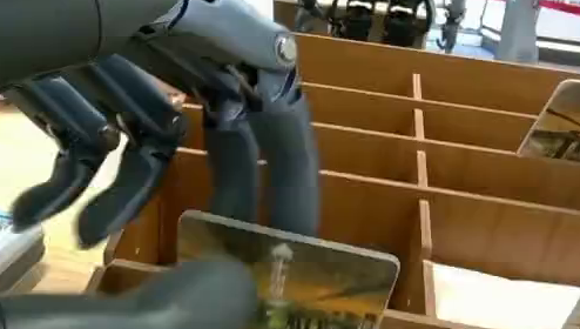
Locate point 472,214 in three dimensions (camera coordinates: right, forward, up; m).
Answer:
(0.059, 0.168, -0.016)

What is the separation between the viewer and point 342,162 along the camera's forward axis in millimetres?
187

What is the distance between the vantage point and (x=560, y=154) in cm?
17.9

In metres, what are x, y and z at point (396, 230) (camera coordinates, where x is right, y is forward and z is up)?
(0.035, 0.173, -0.022)

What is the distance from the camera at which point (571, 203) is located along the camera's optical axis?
0.182m

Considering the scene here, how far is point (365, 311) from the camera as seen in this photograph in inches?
4.81

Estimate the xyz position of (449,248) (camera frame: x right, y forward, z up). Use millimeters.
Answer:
(53, 173, -28)

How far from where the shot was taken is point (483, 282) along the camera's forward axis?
167 mm

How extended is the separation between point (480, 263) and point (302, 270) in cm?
8.2

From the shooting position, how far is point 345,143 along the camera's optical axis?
7.26 inches

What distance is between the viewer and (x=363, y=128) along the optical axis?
0.203 metres

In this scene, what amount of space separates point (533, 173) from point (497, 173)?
12mm

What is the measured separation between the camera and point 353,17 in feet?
6.445

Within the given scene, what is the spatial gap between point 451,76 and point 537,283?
0.089 meters

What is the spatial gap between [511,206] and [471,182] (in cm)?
2.0

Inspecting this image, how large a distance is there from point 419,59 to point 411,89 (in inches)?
0.52

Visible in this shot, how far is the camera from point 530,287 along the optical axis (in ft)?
0.551
